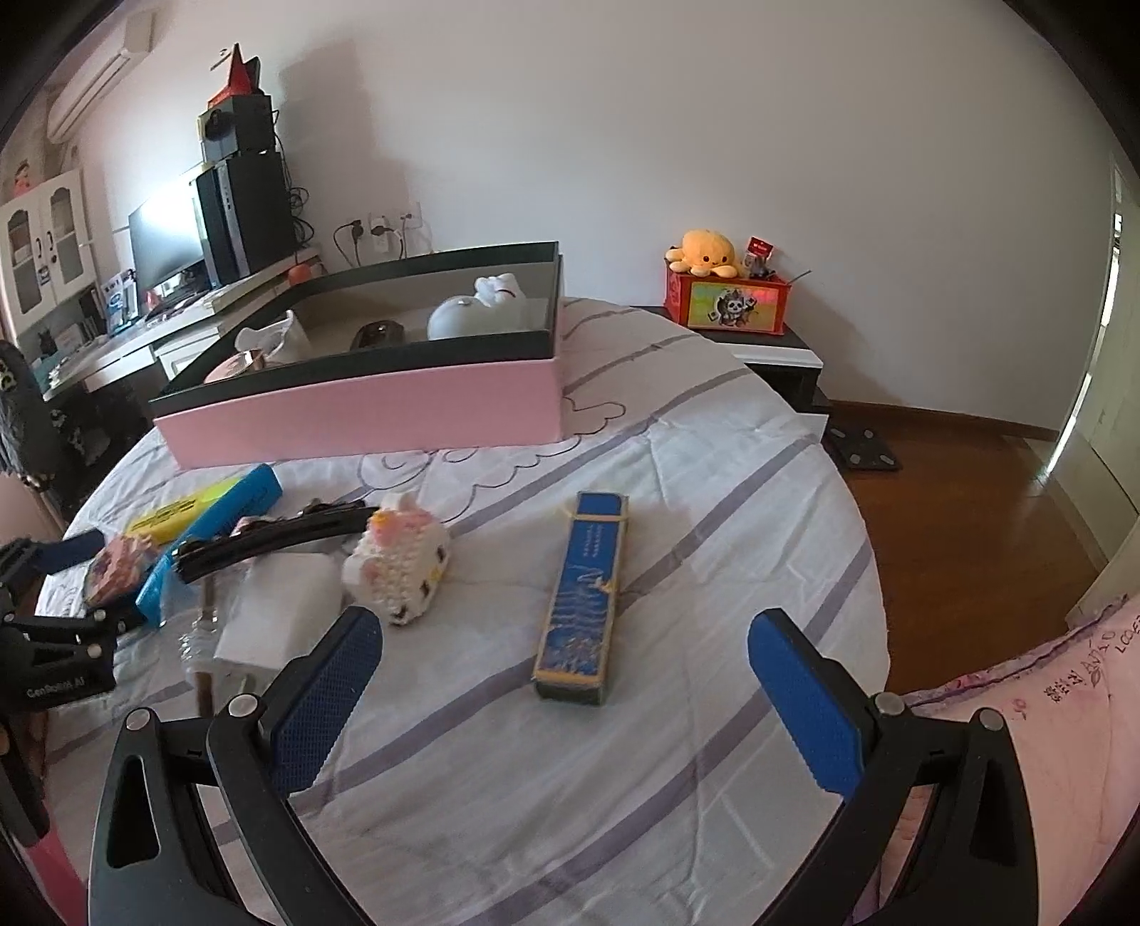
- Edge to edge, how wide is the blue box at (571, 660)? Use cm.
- 1.9 centimetres
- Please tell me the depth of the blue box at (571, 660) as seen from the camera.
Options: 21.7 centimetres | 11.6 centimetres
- 11.6 centimetres
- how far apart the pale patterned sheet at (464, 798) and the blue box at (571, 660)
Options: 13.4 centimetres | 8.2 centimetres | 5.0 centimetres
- 5.0 centimetres
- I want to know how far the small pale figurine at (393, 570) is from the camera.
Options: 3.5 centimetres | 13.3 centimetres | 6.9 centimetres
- 13.3 centimetres
